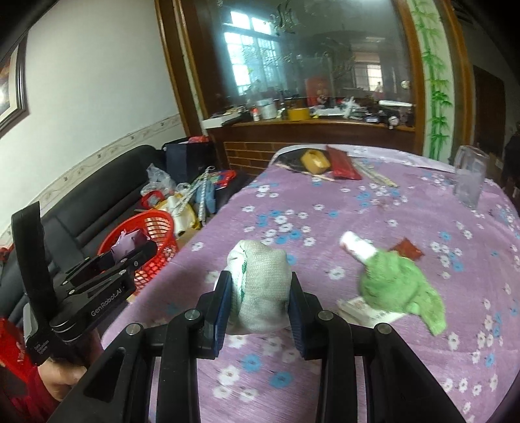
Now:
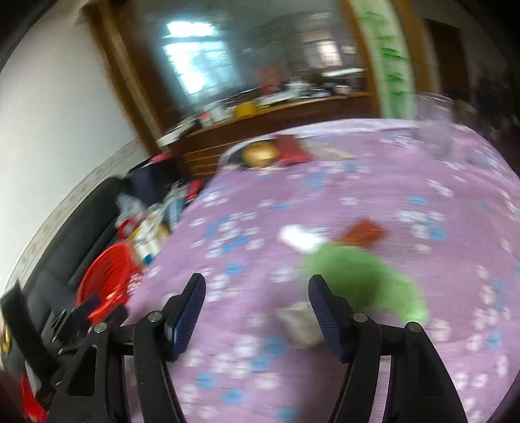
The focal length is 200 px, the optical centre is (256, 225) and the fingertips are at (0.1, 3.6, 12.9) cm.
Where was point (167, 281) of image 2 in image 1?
[212, 259]
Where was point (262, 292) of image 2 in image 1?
[315, 284]
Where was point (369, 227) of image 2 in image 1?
[409, 248]
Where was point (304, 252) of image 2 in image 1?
[359, 257]
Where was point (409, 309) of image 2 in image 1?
[434, 319]
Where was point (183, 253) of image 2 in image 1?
[231, 235]
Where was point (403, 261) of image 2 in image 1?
[431, 281]
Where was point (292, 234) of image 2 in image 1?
[349, 239]
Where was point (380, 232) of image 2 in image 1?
[417, 254]
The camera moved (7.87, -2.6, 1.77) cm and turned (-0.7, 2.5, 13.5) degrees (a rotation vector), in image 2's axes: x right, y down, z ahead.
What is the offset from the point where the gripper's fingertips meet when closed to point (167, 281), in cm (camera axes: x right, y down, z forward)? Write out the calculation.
Same point in image 1: (212, 259)
Lens distortion: too large to triangulate
Estimated depth ≈ 31.5 cm
Right of the camera ≈ -15.6 cm
Down from the camera ≈ 9.8 cm
From the fingertips = (right, down, depth) - fingertips = (-15.6, 9.8, 31.5) - (0.1, 3.6, 12.9) = (-15.7, 6.2, 18.6) cm
Between the fingers? no
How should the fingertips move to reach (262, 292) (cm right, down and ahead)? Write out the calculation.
Same point in image 1: (315, 284)
Lens distortion: too large to triangulate
Estimated depth ≈ 24.4 cm
Right of the camera ≈ 0.8 cm
Down from the camera ≈ 8.5 cm
From the fingertips = (right, down, depth) - fingertips = (0.8, 8.5, 24.4) - (0.1, 3.6, 12.9) = (0.7, 4.9, 11.5) cm
Between the fingers? no
